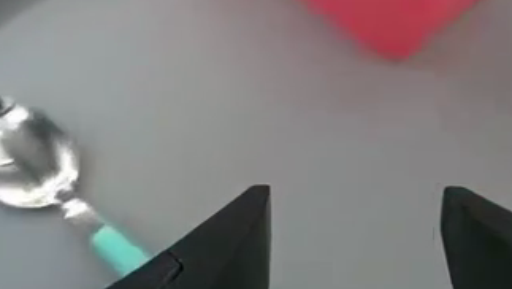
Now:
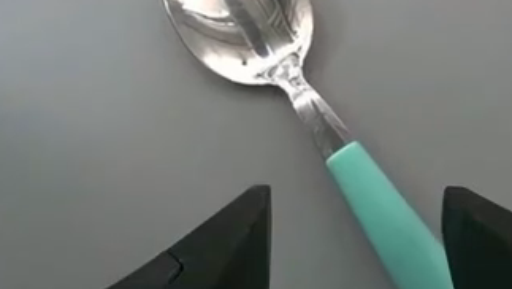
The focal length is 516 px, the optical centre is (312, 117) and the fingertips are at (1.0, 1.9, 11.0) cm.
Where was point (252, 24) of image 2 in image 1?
[30, 166]
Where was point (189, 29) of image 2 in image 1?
out of view
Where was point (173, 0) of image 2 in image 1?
out of view
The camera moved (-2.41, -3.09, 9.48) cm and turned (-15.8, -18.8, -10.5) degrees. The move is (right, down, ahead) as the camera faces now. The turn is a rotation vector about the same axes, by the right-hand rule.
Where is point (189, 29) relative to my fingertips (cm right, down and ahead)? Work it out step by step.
In image 1: out of view, so can't triangulate
Depth ≈ 14.2 cm
Right of the camera = (x - centre x) · depth / focal length = (189 - 312) · 14.2 / 516 = -3.4 cm
Down from the camera = (y - centre y) · depth / focal length = (29 - 117) · 14.2 / 516 = -2.4 cm
From the fingertips = (right, down, depth) - fingertips = (-3.4, -2.4, 14.2) - (1.0, 1.9, 11.0) = (-4.4, -4.3, 3.2) cm
Between the fingers? no
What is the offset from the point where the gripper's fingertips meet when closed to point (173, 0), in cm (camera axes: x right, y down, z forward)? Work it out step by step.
In image 1: out of view, so can't triangulate
Depth ≈ 14.3 cm
Right of the camera = (x - centre x) · depth / focal length = (173 - 312) · 14.3 / 516 = -3.9 cm
Down from the camera = (y - centre y) · depth / focal length = (0 - 117) · 14.3 / 516 = -3.2 cm
From the fingertips = (right, down, depth) - fingertips = (-3.9, -3.2, 14.3) - (1.0, 1.9, 11.0) = (-4.9, -5.1, 3.3) cm
Between the fingers? no
